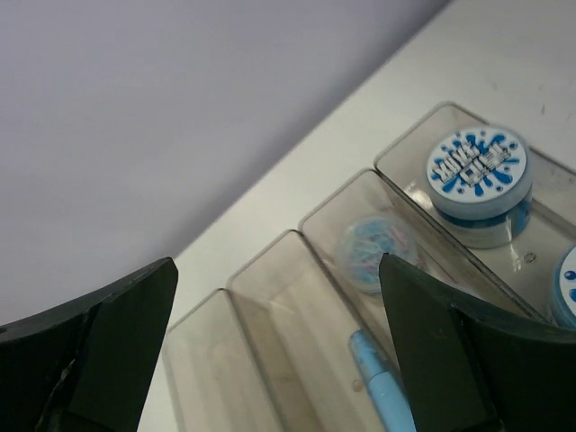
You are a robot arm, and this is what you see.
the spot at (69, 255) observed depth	0.416 meters
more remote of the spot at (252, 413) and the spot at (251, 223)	the spot at (251, 223)
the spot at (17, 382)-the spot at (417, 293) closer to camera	the spot at (17, 382)
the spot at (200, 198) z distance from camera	0.441 meters
